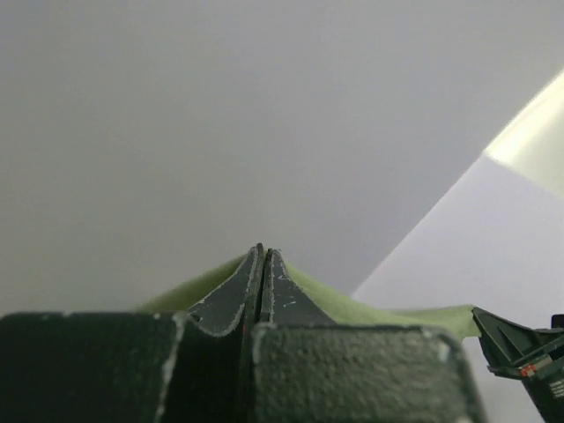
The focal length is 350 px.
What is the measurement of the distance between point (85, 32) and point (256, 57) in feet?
0.536

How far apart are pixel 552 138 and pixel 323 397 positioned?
1.093 metres

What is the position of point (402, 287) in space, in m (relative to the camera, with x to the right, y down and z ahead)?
(0.327, 0.199, 0.924)

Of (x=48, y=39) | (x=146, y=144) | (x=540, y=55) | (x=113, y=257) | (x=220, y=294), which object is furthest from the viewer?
(x=540, y=55)

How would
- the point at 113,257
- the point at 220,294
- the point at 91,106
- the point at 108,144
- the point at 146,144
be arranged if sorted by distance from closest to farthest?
the point at 220,294 → the point at 91,106 → the point at 108,144 → the point at 146,144 → the point at 113,257

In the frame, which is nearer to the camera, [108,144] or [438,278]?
[108,144]

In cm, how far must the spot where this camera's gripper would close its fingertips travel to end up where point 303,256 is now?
54.1

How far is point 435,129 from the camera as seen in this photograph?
689 millimetres

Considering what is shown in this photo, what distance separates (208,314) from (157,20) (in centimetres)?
29.8

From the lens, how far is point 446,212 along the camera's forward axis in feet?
3.005

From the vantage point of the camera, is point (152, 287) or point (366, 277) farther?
point (366, 277)

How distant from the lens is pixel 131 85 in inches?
12.24

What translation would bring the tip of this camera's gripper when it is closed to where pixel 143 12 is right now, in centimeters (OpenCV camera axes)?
(-10.8, -18.4, 13.3)

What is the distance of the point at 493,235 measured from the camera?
33.45 inches

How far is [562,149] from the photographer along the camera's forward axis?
0.843 metres

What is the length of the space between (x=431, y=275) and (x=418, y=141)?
15.51 inches

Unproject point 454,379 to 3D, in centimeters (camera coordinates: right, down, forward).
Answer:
(1.5, 1.5, 3.0)

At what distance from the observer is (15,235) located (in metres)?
0.330

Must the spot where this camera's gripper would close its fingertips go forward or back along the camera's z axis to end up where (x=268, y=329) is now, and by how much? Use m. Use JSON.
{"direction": "back", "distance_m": 0.116}

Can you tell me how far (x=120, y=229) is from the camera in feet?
1.299

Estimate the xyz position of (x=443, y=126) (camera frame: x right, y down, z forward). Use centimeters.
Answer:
(33.3, -17.9, 70.1)

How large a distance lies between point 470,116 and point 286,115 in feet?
1.677

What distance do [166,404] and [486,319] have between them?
1.821 feet

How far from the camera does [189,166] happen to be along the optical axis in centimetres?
40.1

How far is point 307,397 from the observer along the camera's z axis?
0.029m

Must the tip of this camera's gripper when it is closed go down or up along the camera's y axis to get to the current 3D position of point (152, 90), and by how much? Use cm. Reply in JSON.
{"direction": "up", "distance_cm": 13.4}

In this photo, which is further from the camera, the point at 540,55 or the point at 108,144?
the point at 540,55
